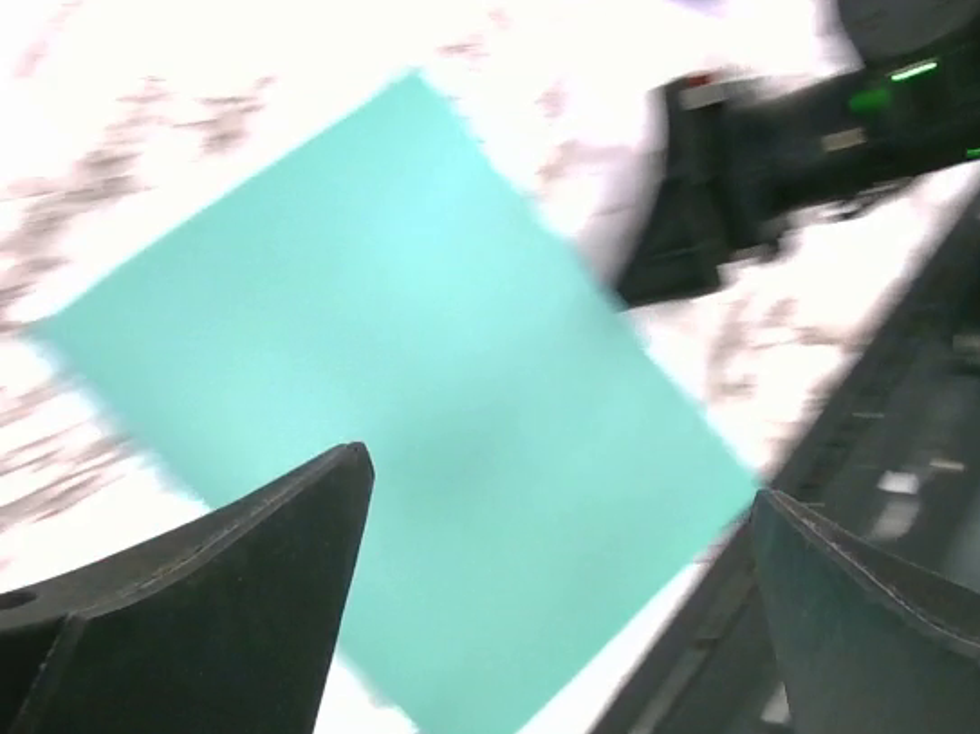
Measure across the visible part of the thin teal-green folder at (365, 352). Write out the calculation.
Real size ≈ 33.0 cm
Edge pixels: (224, 198), (617, 628)
Apparent size = √((617 - 224)² + (628 - 198)²) = 583 px
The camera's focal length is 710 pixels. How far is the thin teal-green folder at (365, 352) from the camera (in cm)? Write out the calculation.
Distance from the camera = focal length × real size / apparent size = 710 × 33.0 / 583 = 40.2 cm
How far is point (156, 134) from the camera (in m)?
0.37
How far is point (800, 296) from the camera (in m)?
0.49
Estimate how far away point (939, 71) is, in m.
0.25
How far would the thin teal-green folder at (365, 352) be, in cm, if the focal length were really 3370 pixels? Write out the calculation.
Distance from the camera = focal length × real size / apparent size = 3370 × 33.0 / 583 = 190.8 cm
